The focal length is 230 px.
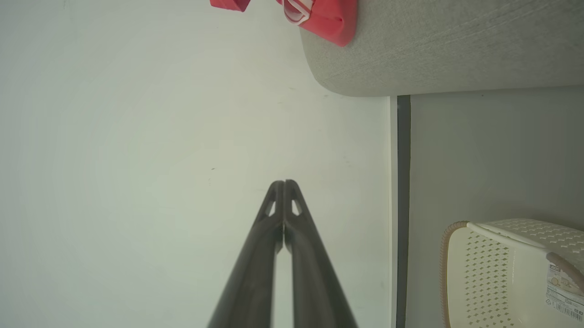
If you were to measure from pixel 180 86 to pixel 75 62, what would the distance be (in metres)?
0.241

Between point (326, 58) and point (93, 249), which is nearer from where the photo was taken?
point (326, 58)

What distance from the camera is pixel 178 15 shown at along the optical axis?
1.681 ft

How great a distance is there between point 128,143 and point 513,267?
0.905 meters

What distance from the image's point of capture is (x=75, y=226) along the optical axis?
1.953 feet

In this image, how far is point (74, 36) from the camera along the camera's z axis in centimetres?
48.7

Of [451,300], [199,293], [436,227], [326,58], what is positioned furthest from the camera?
[199,293]

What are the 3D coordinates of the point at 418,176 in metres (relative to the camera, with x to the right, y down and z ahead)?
(0.354, -0.015, 0.625)

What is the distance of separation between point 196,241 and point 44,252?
1.386 ft

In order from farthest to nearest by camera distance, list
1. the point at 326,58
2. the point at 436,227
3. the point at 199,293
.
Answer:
1. the point at 199,293
2. the point at 436,227
3. the point at 326,58

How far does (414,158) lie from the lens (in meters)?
0.626

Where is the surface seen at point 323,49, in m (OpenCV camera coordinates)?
(0.046, -0.197, 0.329)

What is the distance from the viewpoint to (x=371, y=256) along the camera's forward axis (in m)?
0.779

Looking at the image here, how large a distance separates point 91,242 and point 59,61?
0.470 meters

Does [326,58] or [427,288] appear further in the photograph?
[427,288]

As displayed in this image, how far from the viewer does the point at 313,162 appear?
2.164ft

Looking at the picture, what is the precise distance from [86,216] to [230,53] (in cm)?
58.3

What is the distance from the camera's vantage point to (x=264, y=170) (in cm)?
64.3

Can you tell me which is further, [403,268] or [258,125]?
[403,268]

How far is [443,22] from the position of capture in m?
0.154

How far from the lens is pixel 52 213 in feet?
1.893

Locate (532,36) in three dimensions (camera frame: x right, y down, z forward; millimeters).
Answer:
(140, -86, 121)

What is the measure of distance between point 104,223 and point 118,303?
0.272m
